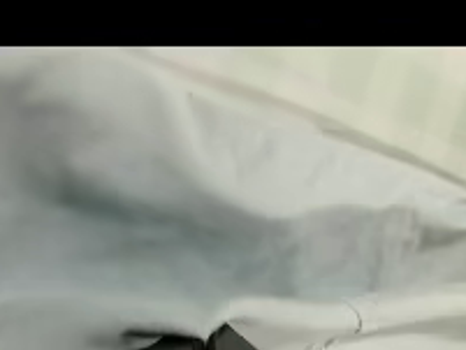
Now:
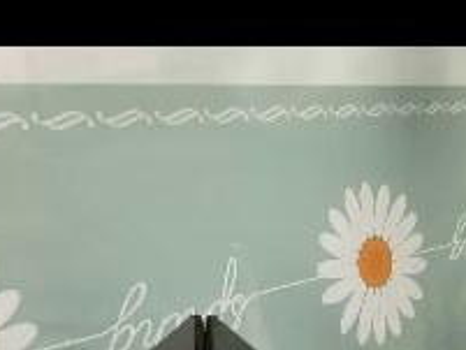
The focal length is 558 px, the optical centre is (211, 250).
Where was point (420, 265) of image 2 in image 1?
out of view
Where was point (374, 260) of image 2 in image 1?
out of view
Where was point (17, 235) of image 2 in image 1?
out of view
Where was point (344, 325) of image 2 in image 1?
out of view
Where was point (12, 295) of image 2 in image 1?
out of view
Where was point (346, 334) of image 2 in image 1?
out of view
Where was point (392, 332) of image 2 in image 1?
out of view
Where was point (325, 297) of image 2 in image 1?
out of view
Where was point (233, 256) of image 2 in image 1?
out of view
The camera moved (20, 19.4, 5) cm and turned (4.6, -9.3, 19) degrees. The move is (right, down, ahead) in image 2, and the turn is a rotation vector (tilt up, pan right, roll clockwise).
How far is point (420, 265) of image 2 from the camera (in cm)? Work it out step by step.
Same point in image 1: out of view, so can't triangulate
Estimated depth ≈ 45.0 cm
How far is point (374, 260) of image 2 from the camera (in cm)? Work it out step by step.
Same point in image 1: out of view, so can't triangulate
Estimated depth ≈ 41.9 cm
